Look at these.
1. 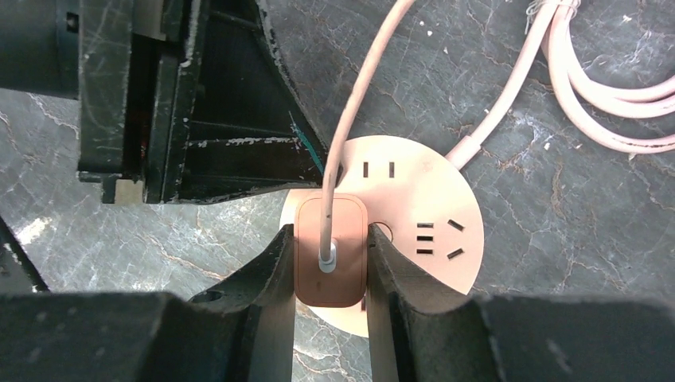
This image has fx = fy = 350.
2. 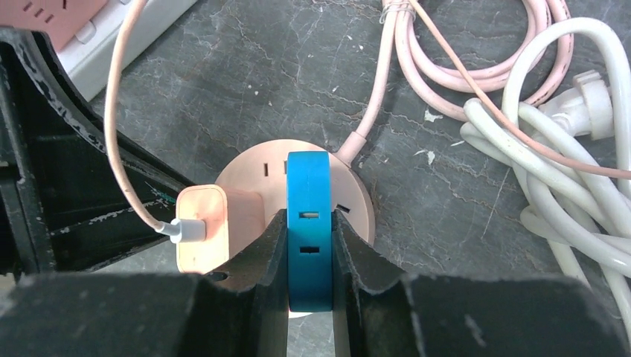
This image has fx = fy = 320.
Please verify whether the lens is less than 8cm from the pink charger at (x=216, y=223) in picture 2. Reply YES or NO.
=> NO.
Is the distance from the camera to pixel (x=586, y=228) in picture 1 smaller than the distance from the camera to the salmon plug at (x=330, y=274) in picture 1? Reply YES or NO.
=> NO.
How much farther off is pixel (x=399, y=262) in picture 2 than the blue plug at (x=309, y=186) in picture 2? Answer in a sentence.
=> Compared with the blue plug at (x=309, y=186) in picture 2, pixel (x=399, y=262) in picture 2 is farther from the lens by 7.4cm.
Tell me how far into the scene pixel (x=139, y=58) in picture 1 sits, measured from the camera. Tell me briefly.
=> Measured from the camera, pixel (x=139, y=58) in picture 1 is 9.3cm away.
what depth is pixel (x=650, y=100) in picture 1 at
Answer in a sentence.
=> The estimated depth of pixel (x=650, y=100) in picture 1 from the camera is 17.3cm.
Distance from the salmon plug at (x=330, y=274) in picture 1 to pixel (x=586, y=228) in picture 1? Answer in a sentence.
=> In the real scene, pixel (x=586, y=228) in picture 1 and the salmon plug at (x=330, y=274) in picture 1 are separated by 14.7cm, point to point.
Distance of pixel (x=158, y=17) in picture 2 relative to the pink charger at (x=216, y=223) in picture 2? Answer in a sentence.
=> The real-world distance between the pink charger at (x=216, y=223) in picture 2 and pixel (x=158, y=17) in picture 2 is approximately 18.0cm.
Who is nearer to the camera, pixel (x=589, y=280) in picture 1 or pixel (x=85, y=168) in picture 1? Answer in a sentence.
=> Comparing pixel (x=589, y=280) in picture 1 with pixel (x=85, y=168) in picture 1, the nearer to the camera is pixel (x=85, y=168) in picture 1.
